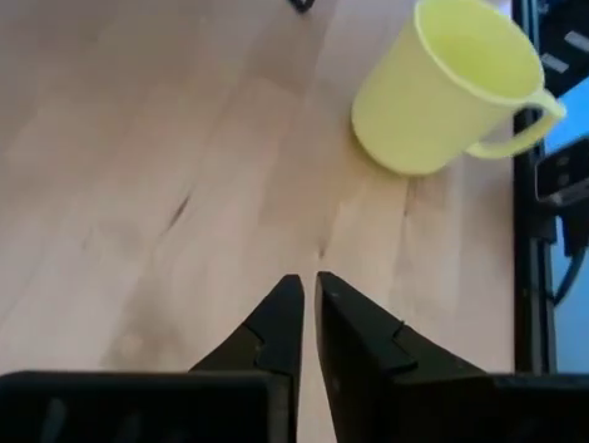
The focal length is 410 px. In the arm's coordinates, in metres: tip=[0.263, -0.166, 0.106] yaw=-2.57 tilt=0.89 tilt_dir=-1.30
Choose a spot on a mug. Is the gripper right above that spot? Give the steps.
Mug: at (446, 82)
Spot straight below the gripper: (206, 361)
Offset right in the picture ≈ 0.102 m
Offset up in the picture ≈ 0.136 m
Picture right, in the arm's axes = (cos(yaw), sin(yaw)) = (cos(-2.57), sin(-2.57)) = (-0.841, -0.541)
Picture up, in the arm's axes = (-sin(yaw), cos(yaw)) = (0.541, -0.841)
Move = offset right × picture right + offset up × picture up = 0.102 × (-0.841, -0.541) + 0.136 × (0.541, -0.841) = (-0.012, -0.170) m
New position = tip + move = (0.263, -0.166) + (-0.012, -0.170) = (0.251, -0.336) m
Distance to move = √((-0.012)² + (-0.170)²) = 0.170 m
Lined up (within 0.02 m)? 0.170 ≥ 0.02, so no
